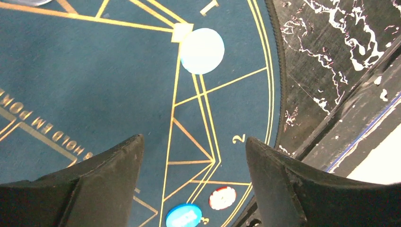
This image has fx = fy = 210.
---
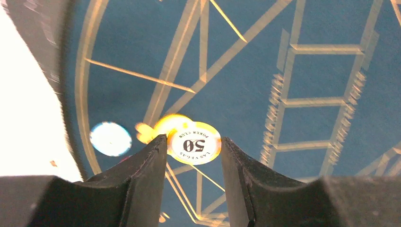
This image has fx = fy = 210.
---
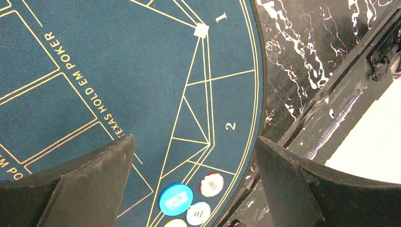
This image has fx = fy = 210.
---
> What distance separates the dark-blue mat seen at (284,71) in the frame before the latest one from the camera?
9 in
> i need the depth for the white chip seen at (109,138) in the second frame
9 in
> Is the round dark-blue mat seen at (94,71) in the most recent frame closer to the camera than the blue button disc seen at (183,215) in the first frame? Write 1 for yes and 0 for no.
1
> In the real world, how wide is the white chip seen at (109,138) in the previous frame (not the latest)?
2 in
